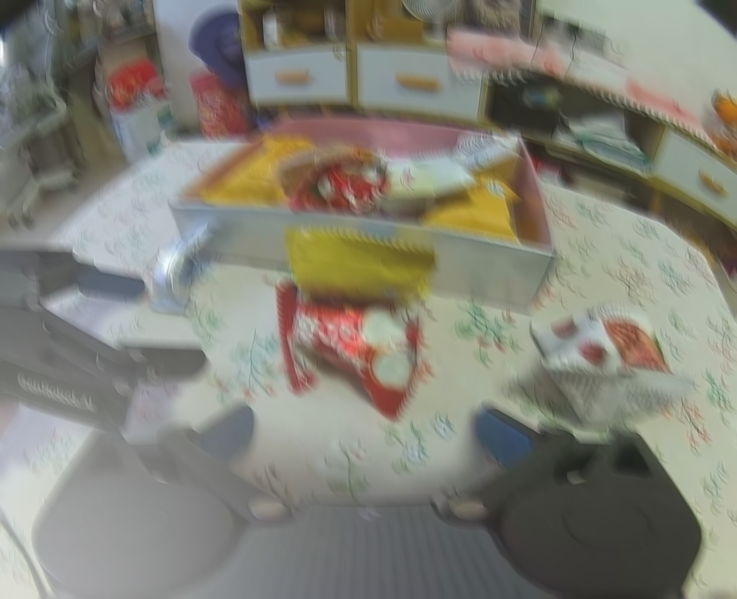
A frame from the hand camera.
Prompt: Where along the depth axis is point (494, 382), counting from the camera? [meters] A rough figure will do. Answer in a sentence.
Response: I'd estimate 0.16 metres.

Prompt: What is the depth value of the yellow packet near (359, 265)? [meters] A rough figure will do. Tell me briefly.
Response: Roughly 0.13 metres.

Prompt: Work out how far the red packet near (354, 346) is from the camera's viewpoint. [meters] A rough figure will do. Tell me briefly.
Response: Somewhere near 0.14 metres.

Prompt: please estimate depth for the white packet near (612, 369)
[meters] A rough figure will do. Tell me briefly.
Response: Looks like 0.12 metres.

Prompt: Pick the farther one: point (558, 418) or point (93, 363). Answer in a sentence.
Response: Point (558, 418) lies farther out.

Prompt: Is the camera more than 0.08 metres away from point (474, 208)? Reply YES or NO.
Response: YES

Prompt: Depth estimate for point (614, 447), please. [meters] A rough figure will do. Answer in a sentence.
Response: The depth is 0.07 metres.

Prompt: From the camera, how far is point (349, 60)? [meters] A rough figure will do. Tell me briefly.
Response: 0.76 metres.

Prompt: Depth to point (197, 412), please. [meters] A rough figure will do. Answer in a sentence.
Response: Its depth is about 0.15 metres.

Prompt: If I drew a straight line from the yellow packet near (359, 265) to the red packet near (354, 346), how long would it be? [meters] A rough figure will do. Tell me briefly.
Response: Around 0.03 metres.

